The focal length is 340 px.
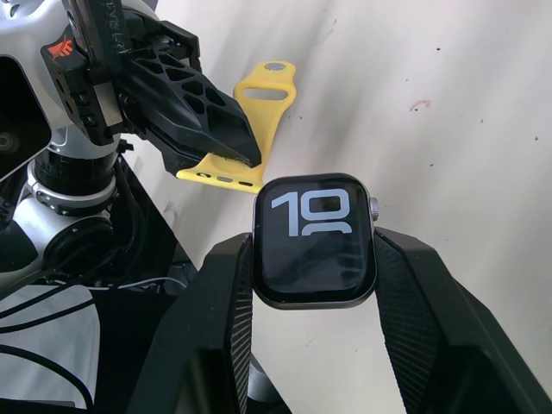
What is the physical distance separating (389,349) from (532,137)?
0.119m

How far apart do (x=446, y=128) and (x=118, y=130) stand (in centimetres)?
16.0

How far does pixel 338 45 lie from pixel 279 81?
8.2cm

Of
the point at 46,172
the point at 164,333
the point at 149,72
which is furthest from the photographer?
the point at 46,172

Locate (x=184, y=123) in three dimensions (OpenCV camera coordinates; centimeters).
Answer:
(-3.4, -3.2, 12.6)

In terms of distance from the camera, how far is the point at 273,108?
16.5 cm

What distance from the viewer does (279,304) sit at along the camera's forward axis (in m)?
0.093

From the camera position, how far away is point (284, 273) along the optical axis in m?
0.095

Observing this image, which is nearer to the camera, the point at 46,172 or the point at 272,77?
the point at 272,77

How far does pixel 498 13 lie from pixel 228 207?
0.237 metres

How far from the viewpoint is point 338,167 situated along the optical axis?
0.736 ft

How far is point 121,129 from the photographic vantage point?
0.157 meters

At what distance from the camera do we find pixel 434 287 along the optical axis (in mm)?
66

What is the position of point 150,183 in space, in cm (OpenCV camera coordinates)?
(-18.1, -3.6, 48.7)

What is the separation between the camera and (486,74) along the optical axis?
163 mm

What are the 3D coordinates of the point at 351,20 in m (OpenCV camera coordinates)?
(0.052, -0.133, 0.238)

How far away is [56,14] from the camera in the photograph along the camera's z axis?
154 mm

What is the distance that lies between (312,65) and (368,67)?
0.185ft

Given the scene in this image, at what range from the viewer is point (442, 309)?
0.062 meters

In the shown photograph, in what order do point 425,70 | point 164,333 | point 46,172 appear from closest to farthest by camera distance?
point 164,333
point 425,70
point 46,172

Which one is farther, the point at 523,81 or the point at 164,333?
the point at 523,81

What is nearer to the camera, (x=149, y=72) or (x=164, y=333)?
(x=164, y=333)

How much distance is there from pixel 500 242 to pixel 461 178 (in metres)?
0.035
